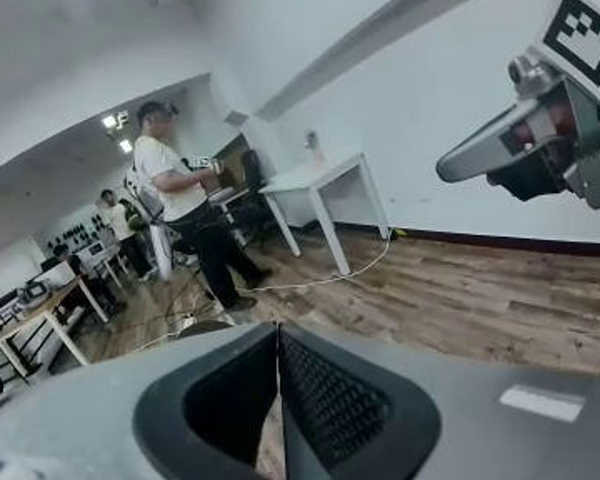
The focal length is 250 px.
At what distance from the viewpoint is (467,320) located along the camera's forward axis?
1128 mm

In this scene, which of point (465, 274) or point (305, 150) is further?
point (305, 150)

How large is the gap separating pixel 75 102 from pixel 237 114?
175.5 cm

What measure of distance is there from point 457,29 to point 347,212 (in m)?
1.803

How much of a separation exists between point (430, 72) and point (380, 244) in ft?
4.476

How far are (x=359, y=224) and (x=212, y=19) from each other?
2712 millimetres

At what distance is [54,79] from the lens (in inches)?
59.13

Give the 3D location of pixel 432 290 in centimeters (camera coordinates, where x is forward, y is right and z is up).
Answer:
(142.0, 77.7, -31.2)

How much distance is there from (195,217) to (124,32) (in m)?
2.321

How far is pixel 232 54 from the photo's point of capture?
2.137 meters

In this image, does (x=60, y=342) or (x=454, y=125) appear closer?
(x=454, y=125)

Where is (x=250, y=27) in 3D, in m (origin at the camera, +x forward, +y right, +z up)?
(1.707, -0.401, 1.862)

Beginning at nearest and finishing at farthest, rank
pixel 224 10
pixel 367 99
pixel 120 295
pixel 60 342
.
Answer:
pixel 367 99, pixel 224 10, pixel 60 342, pixel 120 295

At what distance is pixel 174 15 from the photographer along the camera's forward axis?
196.1cm

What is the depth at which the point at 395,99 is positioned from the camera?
139.0cm

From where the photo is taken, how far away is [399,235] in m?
2.096

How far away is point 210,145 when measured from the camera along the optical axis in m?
4.565

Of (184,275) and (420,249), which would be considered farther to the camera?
(184,275)

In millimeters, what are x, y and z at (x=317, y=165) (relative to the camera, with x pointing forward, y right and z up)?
(2146, 161, 650)

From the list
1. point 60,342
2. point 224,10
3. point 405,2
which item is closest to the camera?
point 405,2

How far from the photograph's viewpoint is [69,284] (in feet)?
7.872

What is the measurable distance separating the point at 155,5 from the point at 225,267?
3.042 meters

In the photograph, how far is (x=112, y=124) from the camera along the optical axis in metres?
3.709
